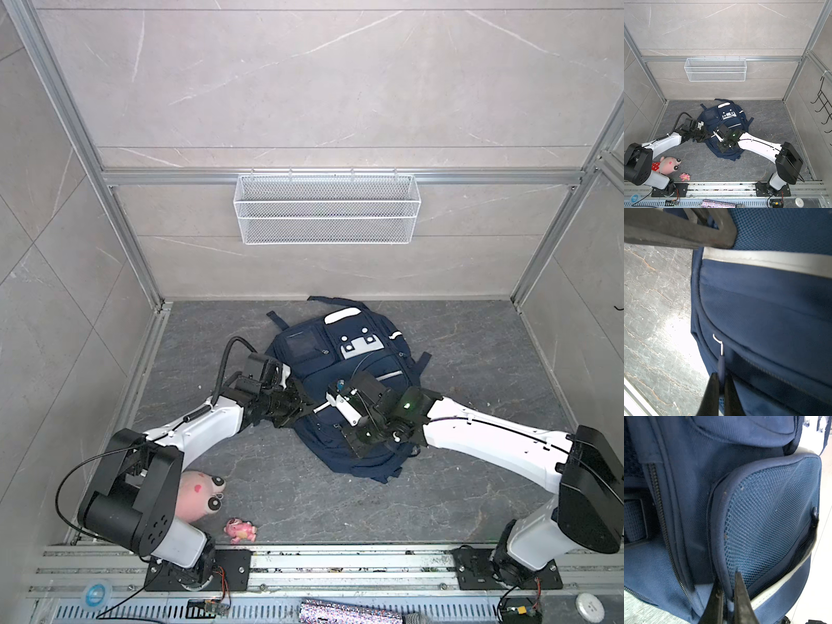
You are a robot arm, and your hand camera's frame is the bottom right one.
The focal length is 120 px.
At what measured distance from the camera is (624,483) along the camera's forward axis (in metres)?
0.07

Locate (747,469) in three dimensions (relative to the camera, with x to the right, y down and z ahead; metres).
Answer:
(0.012, -0.028, 0.067)

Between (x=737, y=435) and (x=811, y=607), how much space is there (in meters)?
0.88

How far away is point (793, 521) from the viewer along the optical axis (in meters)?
0.13

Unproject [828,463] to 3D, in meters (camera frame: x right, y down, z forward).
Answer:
(0.518, -0.272, 0.582)

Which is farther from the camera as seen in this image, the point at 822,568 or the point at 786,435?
the point at 822,568

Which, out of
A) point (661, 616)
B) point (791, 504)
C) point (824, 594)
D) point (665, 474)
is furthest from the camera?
point (824, 594)

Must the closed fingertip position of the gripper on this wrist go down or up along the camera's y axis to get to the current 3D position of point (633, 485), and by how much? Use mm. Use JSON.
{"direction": "up", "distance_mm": 66}

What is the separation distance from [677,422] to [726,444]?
0.03 m

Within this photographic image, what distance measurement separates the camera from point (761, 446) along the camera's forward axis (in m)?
0.08

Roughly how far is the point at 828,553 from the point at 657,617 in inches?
29.26

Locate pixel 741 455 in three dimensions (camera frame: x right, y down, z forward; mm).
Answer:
(9, -41, 77)

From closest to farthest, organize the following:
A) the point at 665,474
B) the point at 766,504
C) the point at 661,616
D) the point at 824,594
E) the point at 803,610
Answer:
the point at 665,474, the point at 766,504, the point at 661,616, the point at 824,594, the point at 803,610

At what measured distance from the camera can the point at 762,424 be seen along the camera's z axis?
0.242 feet

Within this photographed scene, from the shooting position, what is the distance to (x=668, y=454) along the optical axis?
0.185 ft

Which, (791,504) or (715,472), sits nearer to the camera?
(715,472)

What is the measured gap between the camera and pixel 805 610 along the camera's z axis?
66.5 cm

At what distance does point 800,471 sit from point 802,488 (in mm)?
21

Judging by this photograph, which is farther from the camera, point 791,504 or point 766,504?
point 791,504

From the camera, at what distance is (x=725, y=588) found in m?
0.08

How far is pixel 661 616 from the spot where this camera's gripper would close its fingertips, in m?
0.15

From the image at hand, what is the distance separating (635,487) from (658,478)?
2.2cm

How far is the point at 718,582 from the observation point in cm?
7.6

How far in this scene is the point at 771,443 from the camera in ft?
0.28

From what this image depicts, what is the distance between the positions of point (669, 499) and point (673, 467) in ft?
0.05

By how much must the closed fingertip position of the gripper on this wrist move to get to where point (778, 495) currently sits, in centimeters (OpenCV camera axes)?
(4.3, -6.7, 0.3)

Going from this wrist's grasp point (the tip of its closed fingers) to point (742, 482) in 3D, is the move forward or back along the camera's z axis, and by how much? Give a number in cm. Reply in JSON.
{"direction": "back", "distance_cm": 3.0}
